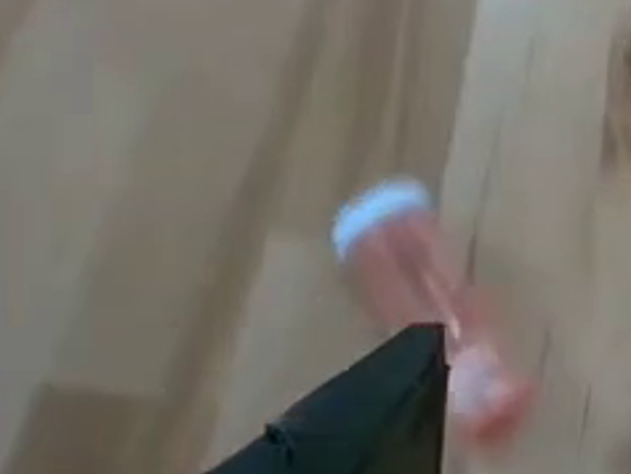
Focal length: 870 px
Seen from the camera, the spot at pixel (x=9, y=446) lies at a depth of 223 mm.
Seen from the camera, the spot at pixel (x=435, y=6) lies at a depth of 271 mm.
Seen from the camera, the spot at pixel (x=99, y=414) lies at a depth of 224 mm.
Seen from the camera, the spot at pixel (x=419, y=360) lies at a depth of 92 mm.
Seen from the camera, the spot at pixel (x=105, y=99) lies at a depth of 265 mm.
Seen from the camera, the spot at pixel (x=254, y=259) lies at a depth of 238 mm.
